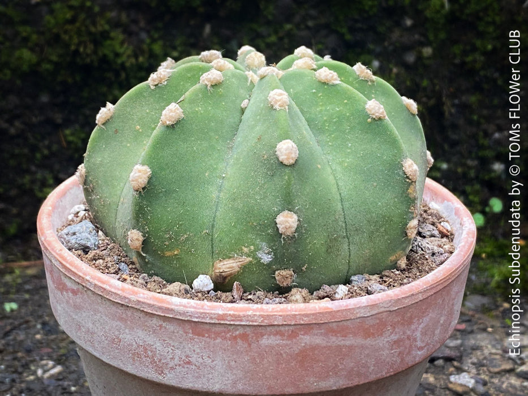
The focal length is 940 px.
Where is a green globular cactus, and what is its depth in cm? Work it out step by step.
Location: (259, 170)
Opposite edges: (81, 170), (423, 173)
Size in pixels = √((423 - 81)² + (173 - 170)²) = 342 px
Physical size ≈ 7.8 cm
Depth = focal length · physical size / size in pixels = 940 · 7.8 / 342 = 21.4 cm
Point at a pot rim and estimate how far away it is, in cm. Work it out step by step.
Location: (261, 311)
Opposite edges: (43, 254), (458, 274)
Size in pixels = √((458 - 43)² + (274 - 254)²) = 415 px
Physical size ≈ 8.9 cm
Depth = focal length · physical size / size in pixels = 940 · 8.9 / 415 = 20.2 cm
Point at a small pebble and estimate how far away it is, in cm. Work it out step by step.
Location: (80, 236)
Opposite edges: (57, 235), (98, 239)
Size in pixels = √((98 - 57)² + (239 - 235)²) = 41 px
Physical size ≈ 1.0 cm
Depth = focal length · physical size / size in pixels = 940 · 1.0 / 41 = 22.9 cm
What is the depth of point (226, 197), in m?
0.209
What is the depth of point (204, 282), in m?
0.211
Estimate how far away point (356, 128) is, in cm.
21.6
